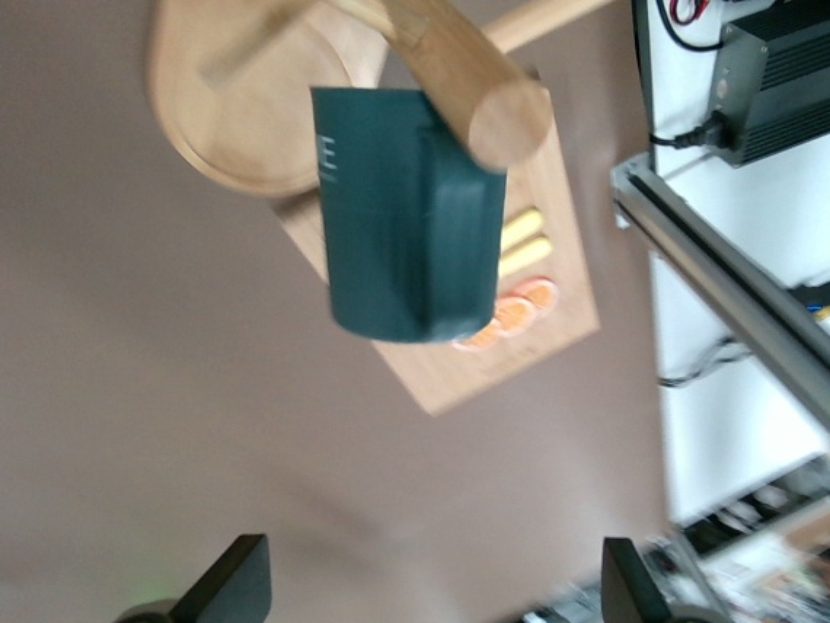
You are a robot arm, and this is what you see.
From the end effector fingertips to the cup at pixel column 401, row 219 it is eleven centimetres.
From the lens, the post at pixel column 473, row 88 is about fourteen centimetres away.
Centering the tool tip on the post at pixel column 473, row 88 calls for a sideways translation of one centimetre right.
